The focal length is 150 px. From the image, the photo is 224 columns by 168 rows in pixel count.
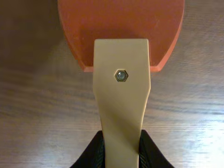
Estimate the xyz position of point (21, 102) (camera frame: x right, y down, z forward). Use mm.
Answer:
(-96, 20, 167)

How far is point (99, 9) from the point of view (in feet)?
0.303

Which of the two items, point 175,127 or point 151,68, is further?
point 175,127

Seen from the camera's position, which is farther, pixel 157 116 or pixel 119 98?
pixel 157 116

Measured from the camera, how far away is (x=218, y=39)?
0.499 feet

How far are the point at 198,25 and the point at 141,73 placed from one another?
11.3 cm

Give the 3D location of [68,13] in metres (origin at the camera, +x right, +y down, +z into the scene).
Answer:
(-0.026, -0.042, 0.093)

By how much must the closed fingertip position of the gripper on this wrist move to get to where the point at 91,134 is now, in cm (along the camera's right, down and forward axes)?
(-2.9, 2.3, 8.0)

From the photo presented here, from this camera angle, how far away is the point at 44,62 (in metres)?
0.158

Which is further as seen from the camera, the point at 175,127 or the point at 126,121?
the point at 175,127

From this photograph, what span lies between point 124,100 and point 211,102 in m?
0.138

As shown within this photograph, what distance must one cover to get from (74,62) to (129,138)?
0.103 m

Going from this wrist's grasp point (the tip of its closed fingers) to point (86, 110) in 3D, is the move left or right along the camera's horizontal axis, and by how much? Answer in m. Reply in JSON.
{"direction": "left", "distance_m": 0.034}

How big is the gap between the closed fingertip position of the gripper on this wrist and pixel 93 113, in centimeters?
7.9

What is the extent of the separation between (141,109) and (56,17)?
124 millimetres

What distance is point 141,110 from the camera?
0.267 ft

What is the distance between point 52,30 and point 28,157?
145 mm

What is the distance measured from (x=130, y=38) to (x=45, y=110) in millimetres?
129

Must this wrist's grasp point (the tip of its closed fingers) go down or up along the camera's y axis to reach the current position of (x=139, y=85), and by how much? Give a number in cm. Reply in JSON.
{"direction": "up", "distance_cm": 3.3}

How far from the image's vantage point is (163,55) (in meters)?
0.090

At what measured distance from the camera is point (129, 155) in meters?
0.083

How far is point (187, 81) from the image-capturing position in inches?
6.36

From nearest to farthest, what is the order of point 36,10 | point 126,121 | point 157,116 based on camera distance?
1. point 126,121
2. point 36,10
3. point 157,116

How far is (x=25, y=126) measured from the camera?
6.80 inches

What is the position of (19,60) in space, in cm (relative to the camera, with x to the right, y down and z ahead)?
(-9.3, -2.3, 15.8)

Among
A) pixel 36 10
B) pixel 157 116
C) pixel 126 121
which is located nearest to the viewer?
pixel 126 121

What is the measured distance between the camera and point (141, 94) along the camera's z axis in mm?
82
